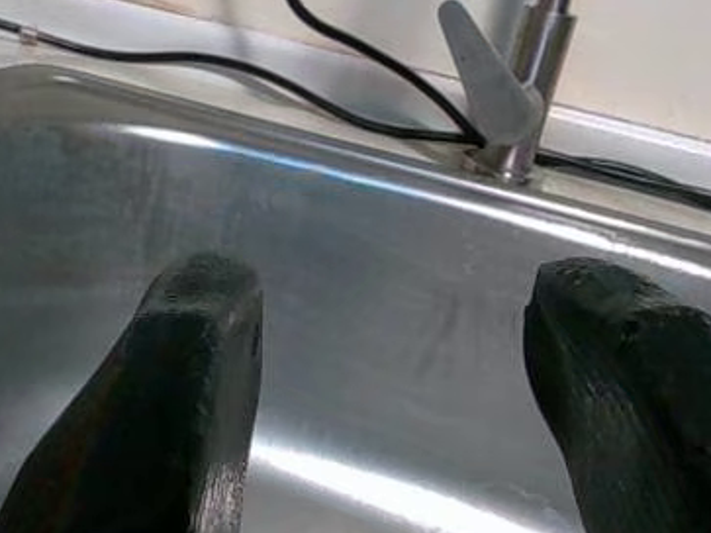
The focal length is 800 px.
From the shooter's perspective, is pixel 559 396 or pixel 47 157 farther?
pixel 47 157

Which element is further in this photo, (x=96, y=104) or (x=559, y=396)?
(x=96, y=104)

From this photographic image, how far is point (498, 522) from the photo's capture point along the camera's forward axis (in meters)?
0.422

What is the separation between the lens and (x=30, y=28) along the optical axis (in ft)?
1.562

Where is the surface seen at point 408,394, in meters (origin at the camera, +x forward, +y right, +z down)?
(0.416, 0.027, 0.067)

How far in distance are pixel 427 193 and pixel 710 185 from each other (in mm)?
179

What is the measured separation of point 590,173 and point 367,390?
180 mm

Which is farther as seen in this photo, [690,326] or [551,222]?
[551,222]

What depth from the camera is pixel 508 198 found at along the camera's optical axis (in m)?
0.389

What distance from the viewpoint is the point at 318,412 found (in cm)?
42.6

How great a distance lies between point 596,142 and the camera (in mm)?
457

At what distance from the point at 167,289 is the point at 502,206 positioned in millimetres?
314

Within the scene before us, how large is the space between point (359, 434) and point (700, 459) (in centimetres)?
37.0

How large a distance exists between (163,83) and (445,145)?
0.170 meters

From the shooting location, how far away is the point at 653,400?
0.071m

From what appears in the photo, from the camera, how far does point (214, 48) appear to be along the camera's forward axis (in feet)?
1.576

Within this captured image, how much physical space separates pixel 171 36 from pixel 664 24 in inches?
11.63

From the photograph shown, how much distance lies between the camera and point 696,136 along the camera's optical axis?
45.6 cm

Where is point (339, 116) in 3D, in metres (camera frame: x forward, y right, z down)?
(0.458, -0.010, -0.090)

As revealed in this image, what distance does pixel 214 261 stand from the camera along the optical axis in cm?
9.6

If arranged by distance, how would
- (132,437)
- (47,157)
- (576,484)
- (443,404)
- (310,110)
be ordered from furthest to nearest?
(310,110) → (443,404) → (47,157) → (576,484) → (132,437)

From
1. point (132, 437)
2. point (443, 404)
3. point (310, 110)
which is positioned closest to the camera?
point (132, 437)

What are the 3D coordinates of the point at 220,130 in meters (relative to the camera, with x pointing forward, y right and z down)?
(0.395, -0.070, -0.071)
